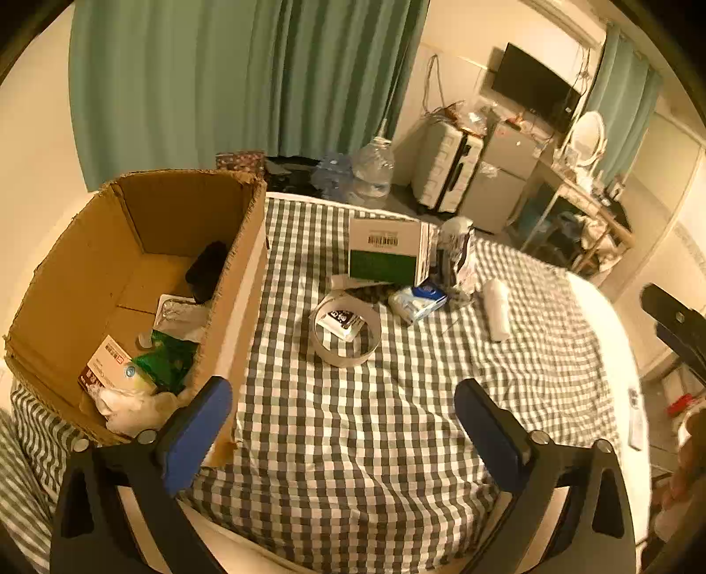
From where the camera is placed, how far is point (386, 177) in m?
1.415

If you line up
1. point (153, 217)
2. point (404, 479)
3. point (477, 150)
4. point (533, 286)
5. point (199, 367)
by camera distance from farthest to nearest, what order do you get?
point (477, 150), point (533, 286), point (153, 217), point (404, 479), point (199, 367)

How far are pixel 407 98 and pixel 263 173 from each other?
3.580 ft

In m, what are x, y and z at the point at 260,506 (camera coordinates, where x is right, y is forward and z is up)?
(-0.078, 0.184, -0.192)

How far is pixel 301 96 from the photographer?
1.474 meters

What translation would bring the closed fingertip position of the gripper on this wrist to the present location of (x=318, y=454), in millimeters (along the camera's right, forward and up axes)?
(-26, 103, -119)

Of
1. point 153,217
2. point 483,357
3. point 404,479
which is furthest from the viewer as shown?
point 483,357

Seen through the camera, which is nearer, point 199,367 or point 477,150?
point 199,367

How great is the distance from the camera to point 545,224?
4.843 feet

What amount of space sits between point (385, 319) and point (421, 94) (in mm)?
1788

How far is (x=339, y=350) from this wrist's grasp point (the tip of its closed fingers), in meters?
0.185

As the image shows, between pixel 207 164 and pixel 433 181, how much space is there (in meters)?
1.284

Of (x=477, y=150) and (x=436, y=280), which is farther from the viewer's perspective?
(x=477, y=150)

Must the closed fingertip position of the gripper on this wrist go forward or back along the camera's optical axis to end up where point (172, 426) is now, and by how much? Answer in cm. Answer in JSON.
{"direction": "back", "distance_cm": 6.6}

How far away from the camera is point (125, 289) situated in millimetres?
289

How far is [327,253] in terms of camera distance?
1.313ft

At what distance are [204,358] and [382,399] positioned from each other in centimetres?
20.4

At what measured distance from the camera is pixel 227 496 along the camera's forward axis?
0.601 ft

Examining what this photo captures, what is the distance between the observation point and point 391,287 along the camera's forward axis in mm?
373

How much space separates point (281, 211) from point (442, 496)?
465 mm

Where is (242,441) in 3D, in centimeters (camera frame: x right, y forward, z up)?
(-10.2, 22.6, -14.2)

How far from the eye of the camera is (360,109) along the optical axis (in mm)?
1531

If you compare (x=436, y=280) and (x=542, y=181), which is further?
(x=542, y=181)

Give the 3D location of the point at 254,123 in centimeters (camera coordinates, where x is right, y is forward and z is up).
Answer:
(-59.7, 142.3, 115.5)

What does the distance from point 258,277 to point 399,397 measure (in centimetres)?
20.9

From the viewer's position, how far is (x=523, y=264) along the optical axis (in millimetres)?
475

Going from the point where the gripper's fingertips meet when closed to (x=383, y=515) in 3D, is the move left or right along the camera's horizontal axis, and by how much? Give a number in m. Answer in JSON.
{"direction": "right", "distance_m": 0.038}
